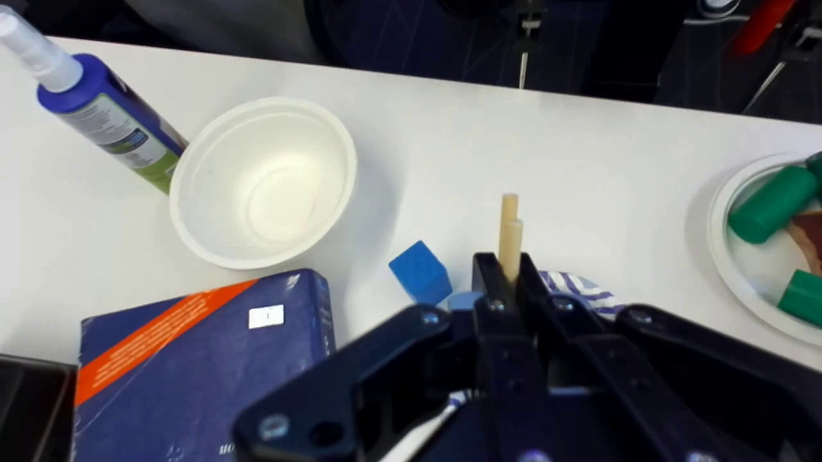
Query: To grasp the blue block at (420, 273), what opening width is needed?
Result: 3.0 cm
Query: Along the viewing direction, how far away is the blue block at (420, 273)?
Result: 32.1 cm
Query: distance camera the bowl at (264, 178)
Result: 42.7 cm
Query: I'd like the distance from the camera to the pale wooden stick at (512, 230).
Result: 16.0 cm
